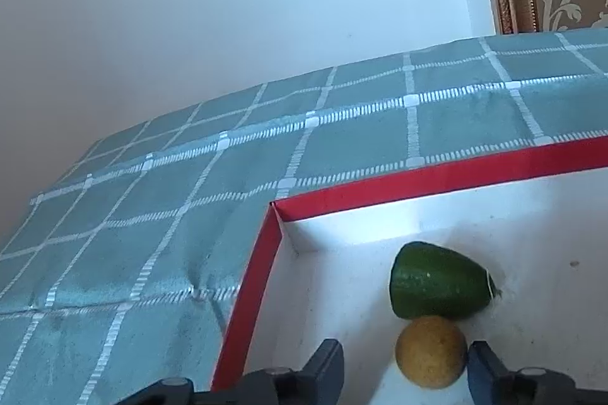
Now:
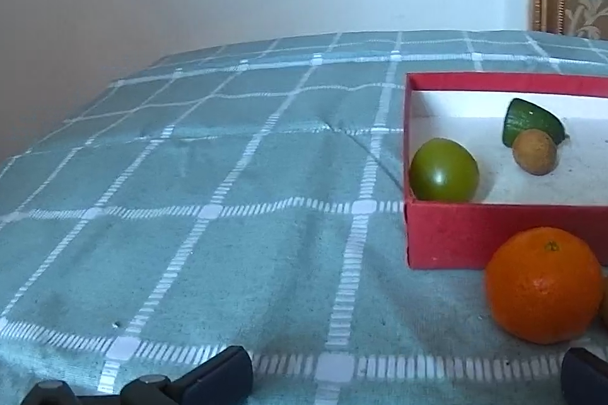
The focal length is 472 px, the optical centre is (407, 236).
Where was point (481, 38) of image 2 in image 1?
[426, 61]
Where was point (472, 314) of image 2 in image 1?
out of view
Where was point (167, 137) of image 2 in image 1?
[49, 308]
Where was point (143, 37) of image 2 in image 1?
[79, 118]
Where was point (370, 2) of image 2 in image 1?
[309, 27]
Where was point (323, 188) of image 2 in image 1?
out of view
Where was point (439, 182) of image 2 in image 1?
out of view
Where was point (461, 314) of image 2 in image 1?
out of view
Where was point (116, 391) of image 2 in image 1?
out of view
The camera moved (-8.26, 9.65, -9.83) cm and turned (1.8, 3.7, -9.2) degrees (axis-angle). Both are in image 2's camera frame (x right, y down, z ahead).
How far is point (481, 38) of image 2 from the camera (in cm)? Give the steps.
Same point in image 1: (426, 61)
Lens distortion: too large to triangulate
Depth by eye ≈ 59.4 cm
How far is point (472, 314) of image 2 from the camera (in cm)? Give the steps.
Same point in image 1: out of view, so can't triangulate
Depth by eye ≈ 18.1 cm
